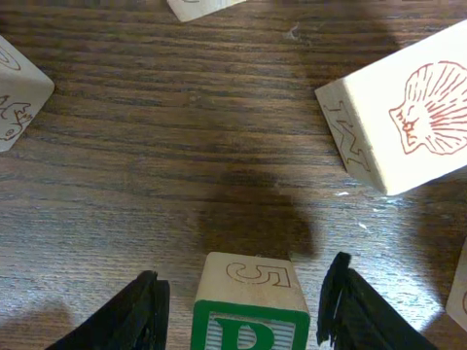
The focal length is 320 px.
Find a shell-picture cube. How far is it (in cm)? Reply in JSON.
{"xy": [415, 108], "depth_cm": 7.2}
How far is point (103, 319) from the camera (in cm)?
7.3
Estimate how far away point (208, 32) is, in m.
0.102
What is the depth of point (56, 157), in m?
0.111
